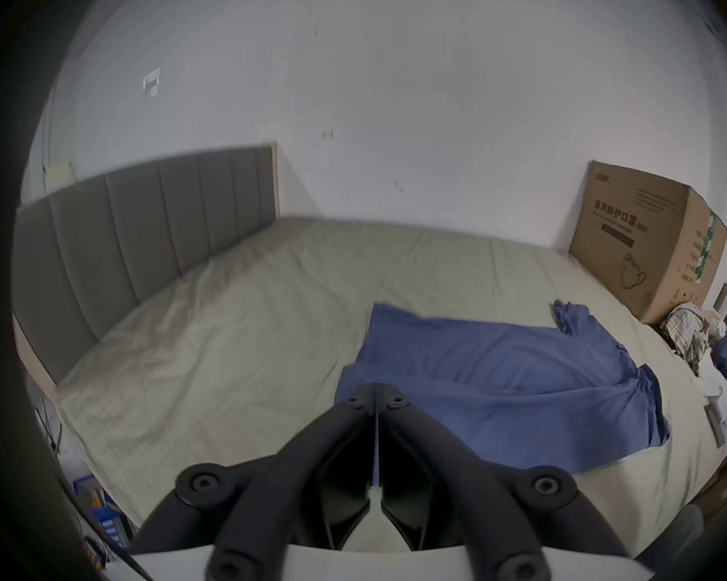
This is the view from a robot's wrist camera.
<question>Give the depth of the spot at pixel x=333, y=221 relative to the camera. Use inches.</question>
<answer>~41 in</answer>
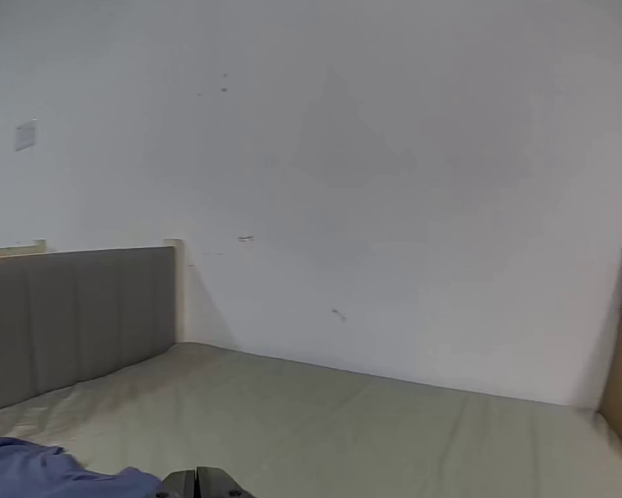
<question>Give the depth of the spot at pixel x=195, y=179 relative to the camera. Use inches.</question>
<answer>~50 in</answer>
